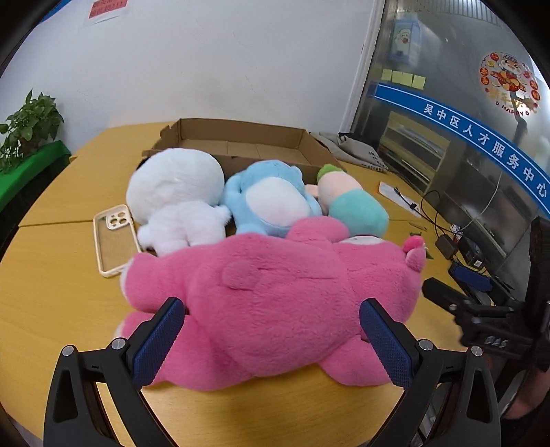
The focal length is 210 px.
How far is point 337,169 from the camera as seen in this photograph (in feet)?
1.342

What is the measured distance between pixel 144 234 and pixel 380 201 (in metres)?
0.623

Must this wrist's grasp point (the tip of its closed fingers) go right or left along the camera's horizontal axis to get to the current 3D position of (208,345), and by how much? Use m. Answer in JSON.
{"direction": "left", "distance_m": 0.051}

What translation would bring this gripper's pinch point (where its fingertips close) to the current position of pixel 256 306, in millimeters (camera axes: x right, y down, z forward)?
(-11, 17, 20)

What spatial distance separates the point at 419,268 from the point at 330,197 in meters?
0.221

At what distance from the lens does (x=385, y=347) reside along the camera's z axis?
0.244 feet

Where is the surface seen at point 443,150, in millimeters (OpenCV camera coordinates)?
(752, -377, 634)

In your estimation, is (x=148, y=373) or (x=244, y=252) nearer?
(x=148, y=373)

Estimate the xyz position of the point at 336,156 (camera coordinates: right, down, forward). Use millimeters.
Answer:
(263, -323, 786)

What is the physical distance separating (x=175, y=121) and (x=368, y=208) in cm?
98.7

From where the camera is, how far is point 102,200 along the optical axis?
1.130ft

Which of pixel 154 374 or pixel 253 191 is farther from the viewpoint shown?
pixel 253 191

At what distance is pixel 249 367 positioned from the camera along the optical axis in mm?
142

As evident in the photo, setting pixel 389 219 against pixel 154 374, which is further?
pixel 389 219

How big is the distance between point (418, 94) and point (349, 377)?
1.163 metres

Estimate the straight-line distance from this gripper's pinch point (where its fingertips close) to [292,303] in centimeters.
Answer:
3.6

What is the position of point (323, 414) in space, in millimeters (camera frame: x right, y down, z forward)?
(57, 195, 165)

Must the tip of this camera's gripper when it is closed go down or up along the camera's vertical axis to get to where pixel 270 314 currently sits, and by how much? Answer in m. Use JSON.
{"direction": "down", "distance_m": 0.023}

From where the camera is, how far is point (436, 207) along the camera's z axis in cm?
72.4

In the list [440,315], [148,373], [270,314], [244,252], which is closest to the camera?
[148,373]

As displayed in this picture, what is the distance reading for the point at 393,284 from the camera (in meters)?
0.188

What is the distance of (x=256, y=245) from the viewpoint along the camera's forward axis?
18.9 cm

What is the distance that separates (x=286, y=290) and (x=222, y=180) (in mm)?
237

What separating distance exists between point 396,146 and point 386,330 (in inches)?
45.20

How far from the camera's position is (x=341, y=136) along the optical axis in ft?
3.224

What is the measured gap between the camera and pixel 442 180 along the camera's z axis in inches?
26.61

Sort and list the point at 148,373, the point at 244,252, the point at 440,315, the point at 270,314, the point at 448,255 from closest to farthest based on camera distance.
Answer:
1. the point at 148,373
2. the point at 270,314
3. the point at 244,252
4. the point at 440,315
5. the point at 448,255
